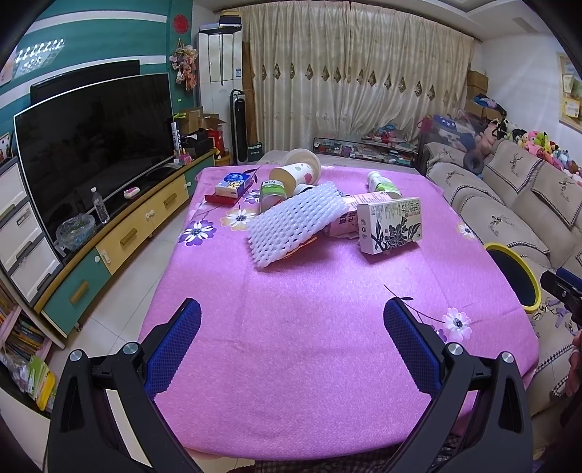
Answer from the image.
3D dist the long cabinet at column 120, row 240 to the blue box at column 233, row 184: 119.3 cm
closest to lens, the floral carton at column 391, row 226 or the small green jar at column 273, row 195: the floral carton
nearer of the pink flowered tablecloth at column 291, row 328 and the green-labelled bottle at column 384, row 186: the pink flowered tablecloth
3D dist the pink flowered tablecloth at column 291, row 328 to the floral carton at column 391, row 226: 20.5 cm
